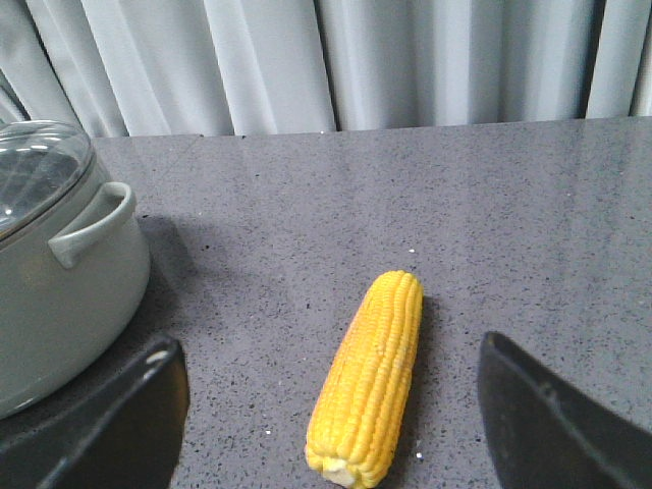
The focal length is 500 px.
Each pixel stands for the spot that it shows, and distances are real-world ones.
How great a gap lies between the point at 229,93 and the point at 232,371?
0.430 m

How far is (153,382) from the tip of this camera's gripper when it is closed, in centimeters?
4.1

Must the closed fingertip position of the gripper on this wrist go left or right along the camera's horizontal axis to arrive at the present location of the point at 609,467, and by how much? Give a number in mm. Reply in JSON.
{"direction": "right", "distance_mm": 36}

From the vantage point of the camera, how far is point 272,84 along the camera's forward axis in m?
0.644

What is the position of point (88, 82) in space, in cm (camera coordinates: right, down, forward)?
(-34.9, -21.9, 72.7)

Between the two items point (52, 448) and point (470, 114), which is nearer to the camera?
point (52, 448)

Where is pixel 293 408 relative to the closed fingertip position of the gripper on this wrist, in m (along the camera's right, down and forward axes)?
(-0.025, 0.085, 0.219)

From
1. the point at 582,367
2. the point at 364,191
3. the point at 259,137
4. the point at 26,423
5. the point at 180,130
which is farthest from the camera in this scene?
the point at 180,130

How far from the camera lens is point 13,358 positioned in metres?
0.328

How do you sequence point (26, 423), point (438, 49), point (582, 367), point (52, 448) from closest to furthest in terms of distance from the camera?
1. point (52, 448)
2. point (582, 367)
3. point (26, 423)
4. point (438, 49)

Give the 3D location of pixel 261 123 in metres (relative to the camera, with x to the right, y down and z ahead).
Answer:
(-0.096, -0.153, 0.696)

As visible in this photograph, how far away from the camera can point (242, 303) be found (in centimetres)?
42.8

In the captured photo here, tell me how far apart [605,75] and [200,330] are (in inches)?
20.16

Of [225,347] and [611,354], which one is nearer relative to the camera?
[611,354]

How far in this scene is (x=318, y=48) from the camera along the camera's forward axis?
24.44 inches

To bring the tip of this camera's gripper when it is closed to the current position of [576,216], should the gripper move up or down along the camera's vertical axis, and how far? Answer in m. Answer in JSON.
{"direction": "up", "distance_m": 0.047}

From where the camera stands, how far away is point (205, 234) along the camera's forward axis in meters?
0.522

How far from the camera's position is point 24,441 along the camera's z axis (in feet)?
0.249

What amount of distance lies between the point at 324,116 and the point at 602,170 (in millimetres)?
340

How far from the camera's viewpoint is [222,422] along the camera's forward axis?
33.7cm

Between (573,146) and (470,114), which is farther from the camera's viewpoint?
(470,114)

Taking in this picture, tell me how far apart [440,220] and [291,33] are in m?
0.300

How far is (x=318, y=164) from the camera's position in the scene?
0.603 metres

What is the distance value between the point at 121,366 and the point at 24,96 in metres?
0.572

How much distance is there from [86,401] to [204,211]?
19.11 inches

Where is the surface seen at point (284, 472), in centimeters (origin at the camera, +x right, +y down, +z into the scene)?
(-2.7, 14.3, 30.2)

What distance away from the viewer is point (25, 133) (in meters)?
0.446
